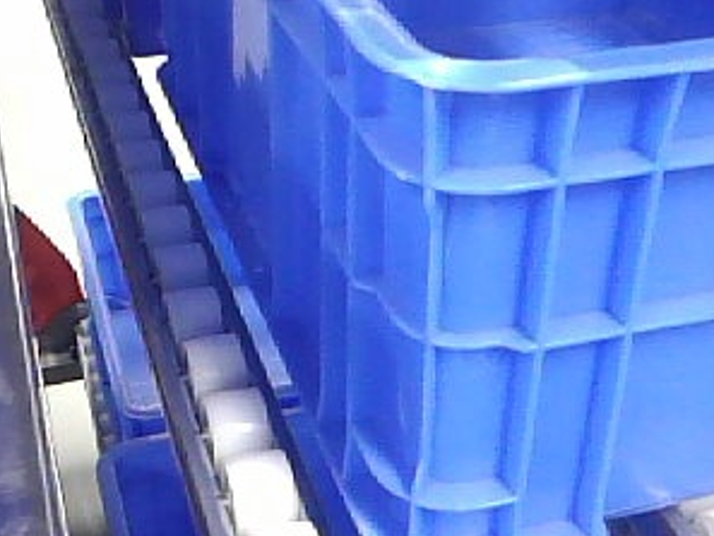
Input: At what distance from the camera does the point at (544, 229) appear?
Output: 293 mm
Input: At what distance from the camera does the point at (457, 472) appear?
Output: 339 mm
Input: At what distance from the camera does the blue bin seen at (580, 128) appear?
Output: 282 mm
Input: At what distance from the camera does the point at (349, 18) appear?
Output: 287 mm
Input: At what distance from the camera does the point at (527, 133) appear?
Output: 280 mm
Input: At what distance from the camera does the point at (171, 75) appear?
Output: 593 mm
